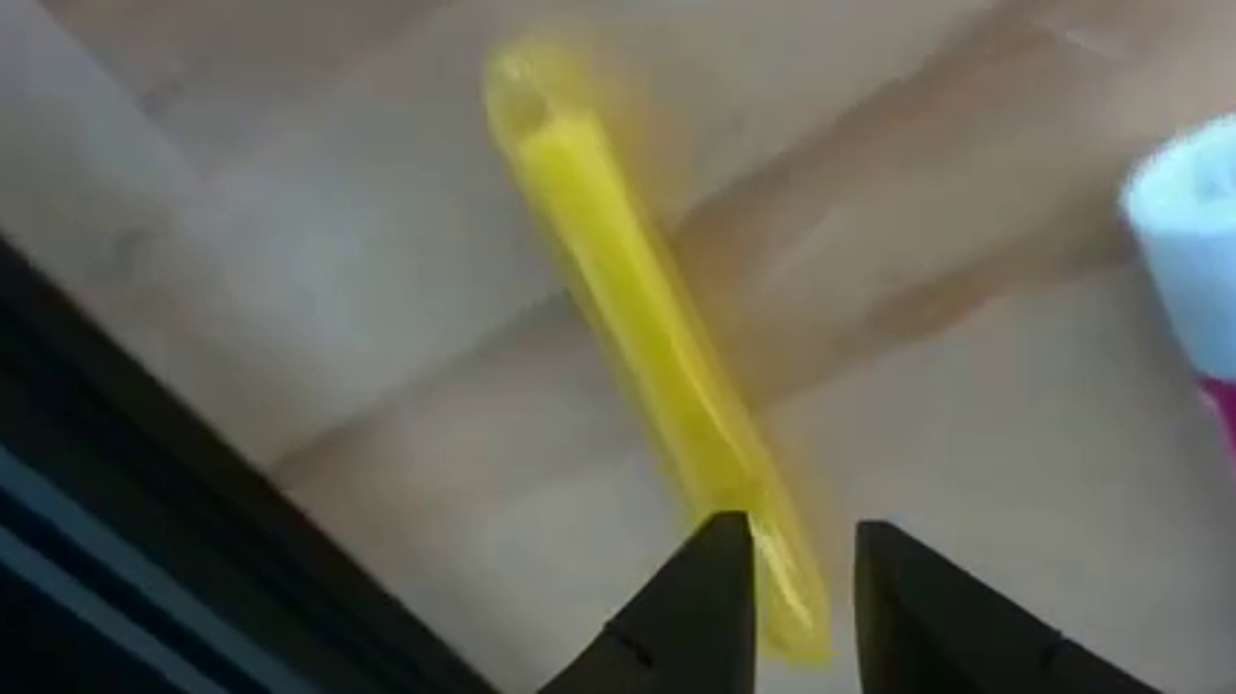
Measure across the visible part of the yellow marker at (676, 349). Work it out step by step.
Actual span: about 1.0 cm
Opposite edges: (630, 372), (707, 335)
Span in the image = sqrt((707 - 630)^2 + (372 - 335)^2) = 85 px
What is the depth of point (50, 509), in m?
0.122
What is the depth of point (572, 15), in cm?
9.0
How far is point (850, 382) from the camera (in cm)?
11.5
